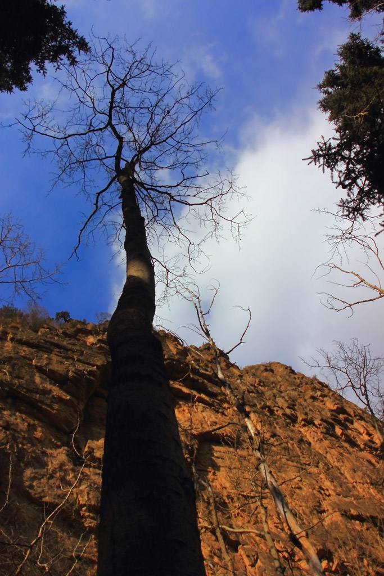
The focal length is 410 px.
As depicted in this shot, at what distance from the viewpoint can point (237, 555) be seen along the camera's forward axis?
7043 millimetres

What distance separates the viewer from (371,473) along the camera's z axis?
37.7 ft

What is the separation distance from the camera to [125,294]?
2.94m

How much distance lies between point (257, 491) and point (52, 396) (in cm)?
415

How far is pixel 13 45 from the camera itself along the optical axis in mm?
6938

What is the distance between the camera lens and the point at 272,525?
26.7 feet

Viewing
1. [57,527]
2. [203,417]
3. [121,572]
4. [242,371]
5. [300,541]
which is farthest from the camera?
[242,371]

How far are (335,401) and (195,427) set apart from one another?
7234 millimetres

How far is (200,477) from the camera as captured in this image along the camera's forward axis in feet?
27.0

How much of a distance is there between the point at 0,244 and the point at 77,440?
4056mm

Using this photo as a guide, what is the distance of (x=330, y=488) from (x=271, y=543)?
19.9ft

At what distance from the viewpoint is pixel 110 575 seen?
123cm

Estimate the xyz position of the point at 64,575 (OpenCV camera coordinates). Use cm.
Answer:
(-140, 317, 448)

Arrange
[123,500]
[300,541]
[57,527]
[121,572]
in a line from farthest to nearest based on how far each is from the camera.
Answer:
[57,527], [300,541], [123,500], [121,572]

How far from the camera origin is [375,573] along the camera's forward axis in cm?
790

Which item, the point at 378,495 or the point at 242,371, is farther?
the point at 242,371

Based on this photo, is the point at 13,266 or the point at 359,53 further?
the point at 359,53

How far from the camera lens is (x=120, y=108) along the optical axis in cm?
636

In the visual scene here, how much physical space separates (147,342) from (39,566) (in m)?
3.53

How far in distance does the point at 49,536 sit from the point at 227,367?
32.4ft

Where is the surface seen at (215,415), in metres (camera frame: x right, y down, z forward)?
(0.61, 3.38, 10.77)

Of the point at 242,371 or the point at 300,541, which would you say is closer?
the point at 300,541

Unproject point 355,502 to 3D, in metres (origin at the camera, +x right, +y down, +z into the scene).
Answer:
(4.00, 5.25, 9.95)
